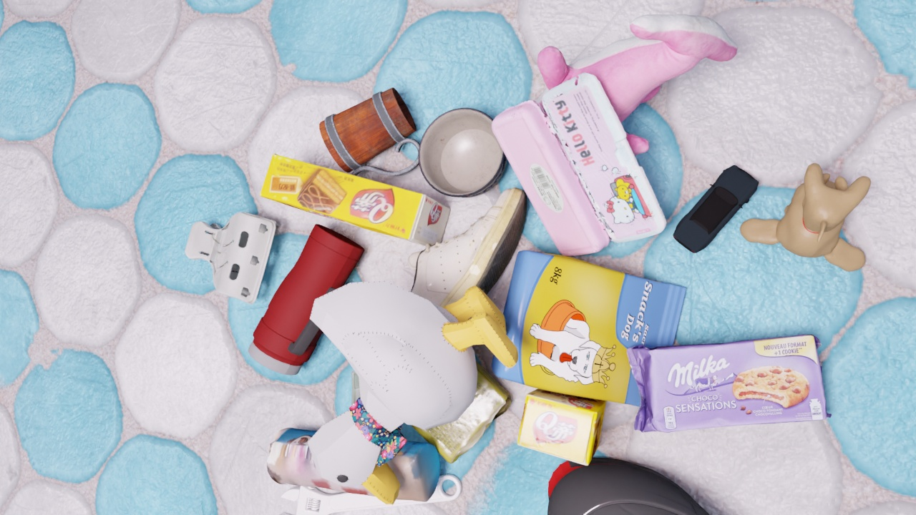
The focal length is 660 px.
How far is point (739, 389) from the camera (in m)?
0.70
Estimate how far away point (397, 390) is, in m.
0.64
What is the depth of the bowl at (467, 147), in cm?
86.2
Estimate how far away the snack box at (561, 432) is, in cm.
77.4
